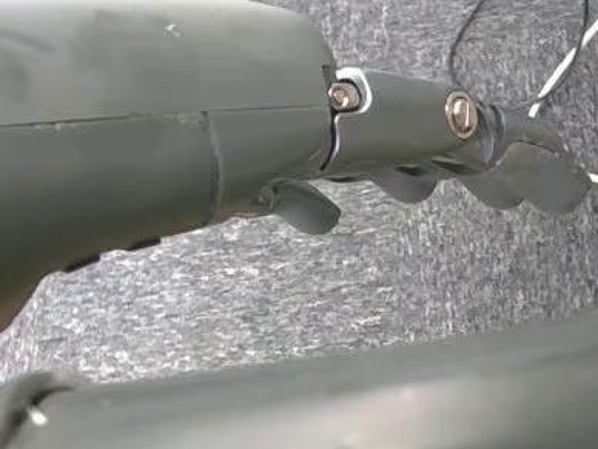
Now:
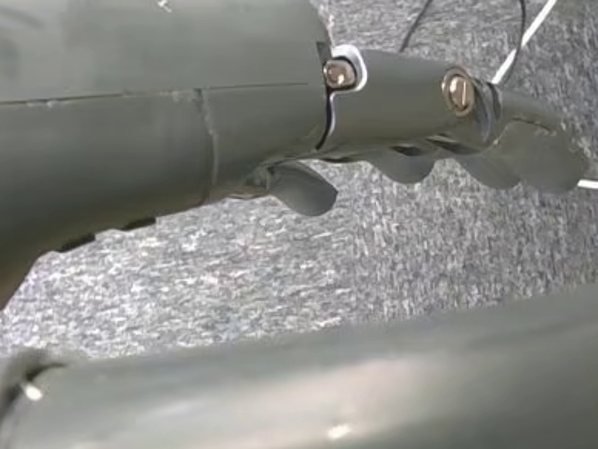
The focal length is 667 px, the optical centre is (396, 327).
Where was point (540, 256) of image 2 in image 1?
[590, 265]
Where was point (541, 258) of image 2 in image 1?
[591, 266]
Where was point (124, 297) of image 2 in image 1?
[164, 283]
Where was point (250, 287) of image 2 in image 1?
[290, 281]
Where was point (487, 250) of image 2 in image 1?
[535, 255]
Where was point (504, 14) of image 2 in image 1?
[564, 11]
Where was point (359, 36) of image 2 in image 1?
[413, 28]
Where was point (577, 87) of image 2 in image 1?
out of view
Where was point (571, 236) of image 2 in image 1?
out of view
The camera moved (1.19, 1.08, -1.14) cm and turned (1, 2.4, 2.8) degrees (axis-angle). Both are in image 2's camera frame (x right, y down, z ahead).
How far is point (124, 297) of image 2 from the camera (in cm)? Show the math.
In image 1: (164, 283)
Lens distortion: small
Without the rotation = (164, 283) rotated by (-1, -2.4, -2.8) degrees = (131, 306)
Parallax in y = 306 - 297 = 9 px, too small to triangulate
Depth: about 65.0 cm
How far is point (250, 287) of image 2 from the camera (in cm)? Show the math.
In image 1: (290, 281)
Lens distortion: small
Without the rotation = (290, 281) rotated by (-1, -2.4, -2.8) degrees = (259, 298)
Parallax in y = 298 - 287 = 11 px
Pixels from centre = 298 - 327 = -29 px
Depth = (focal length * move down - pixels from centre * move ahead) / parallax = (667 * 1.08 - (-29) * (-1.14)) / 11 = (720.36 - 33.06) / 11 = 687.3 / 11 = 62.5 cm
